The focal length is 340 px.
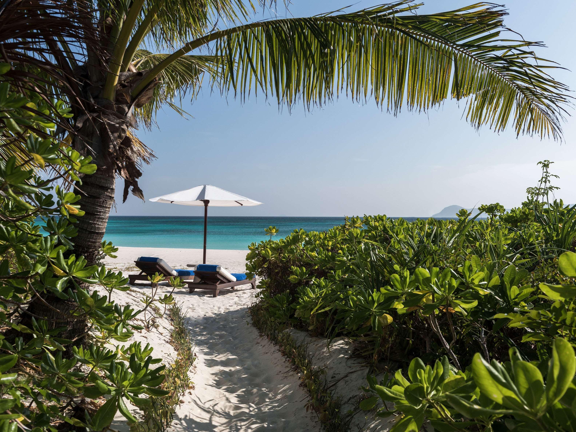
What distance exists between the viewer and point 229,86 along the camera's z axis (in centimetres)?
375

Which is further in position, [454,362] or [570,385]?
[454,362]

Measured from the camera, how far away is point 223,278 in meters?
8.29

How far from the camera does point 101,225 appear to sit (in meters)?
2.74

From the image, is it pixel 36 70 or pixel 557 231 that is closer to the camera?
pixel 557 231

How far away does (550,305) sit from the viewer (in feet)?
4.76

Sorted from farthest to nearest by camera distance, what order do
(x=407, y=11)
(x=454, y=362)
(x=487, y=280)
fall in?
(x=407, y=11) > (x=454, y=362) > (x=487, y=280)

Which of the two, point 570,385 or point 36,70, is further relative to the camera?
point 36,70

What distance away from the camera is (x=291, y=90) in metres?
3.53

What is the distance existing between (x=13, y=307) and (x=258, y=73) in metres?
3.26

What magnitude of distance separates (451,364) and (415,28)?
289cm

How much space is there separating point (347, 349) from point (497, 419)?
1.95 metres

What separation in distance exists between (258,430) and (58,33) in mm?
2958

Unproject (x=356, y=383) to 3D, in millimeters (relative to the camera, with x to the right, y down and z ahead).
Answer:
(546, 1334, 2706)

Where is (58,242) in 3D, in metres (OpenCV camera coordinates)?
(-1.68, 0.20, 2.42)

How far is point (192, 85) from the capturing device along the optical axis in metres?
5.33

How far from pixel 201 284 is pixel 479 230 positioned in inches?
260

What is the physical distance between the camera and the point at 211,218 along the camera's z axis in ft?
232

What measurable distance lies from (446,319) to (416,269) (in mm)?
1209

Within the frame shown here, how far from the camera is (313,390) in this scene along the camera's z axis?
9.31 feet

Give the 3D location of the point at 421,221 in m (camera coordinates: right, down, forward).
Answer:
(1.62, 0.07, 4.16)

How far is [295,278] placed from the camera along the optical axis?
159 inches

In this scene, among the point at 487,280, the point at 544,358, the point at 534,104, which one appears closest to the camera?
the point at 544,358
